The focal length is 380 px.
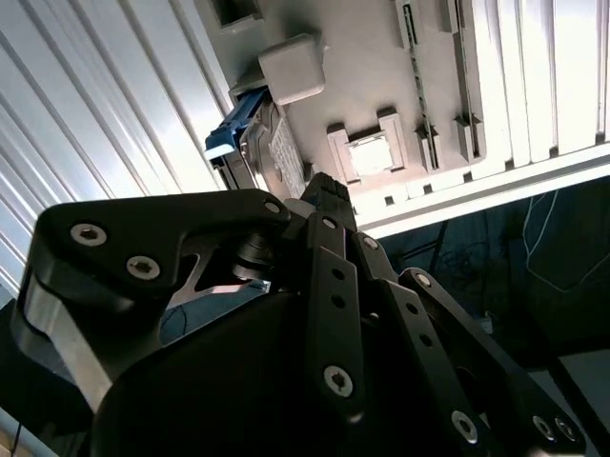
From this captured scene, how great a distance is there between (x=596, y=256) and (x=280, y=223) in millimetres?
1715

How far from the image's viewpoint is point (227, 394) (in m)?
0.064

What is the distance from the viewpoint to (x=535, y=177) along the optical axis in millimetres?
372

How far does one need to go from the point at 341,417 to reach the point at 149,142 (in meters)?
0.367

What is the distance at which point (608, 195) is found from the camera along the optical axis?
1.285m

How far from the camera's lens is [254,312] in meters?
0.083

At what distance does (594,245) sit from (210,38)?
159.6 centimetres

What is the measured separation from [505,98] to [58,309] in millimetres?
371

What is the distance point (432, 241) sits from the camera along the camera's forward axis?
136.6 cm

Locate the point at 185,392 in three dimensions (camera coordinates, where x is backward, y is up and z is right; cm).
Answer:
(-6.1, -2.7, -1.9)

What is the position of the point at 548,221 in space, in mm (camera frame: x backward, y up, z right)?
(-1337, 19, 877)

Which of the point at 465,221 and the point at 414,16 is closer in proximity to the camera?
the point at 414,16

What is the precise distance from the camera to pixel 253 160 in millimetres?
221

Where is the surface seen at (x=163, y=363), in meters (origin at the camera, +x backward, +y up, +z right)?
(-0.063, -0.023, -0.024)

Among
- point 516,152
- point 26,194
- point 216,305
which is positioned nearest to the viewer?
point 516,152

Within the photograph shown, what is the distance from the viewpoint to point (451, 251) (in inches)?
55.30

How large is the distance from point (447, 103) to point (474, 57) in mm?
41

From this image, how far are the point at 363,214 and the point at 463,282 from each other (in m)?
1.233

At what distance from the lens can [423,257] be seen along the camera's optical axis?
1408 mm

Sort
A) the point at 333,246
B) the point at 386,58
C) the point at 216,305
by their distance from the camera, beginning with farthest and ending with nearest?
1. the point at 216,305
2. the point at 386,58
3. the point at 333,246

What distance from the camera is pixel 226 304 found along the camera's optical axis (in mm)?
1580

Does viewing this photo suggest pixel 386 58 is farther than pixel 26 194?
No

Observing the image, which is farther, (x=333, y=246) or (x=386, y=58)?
(x=386, y=58)
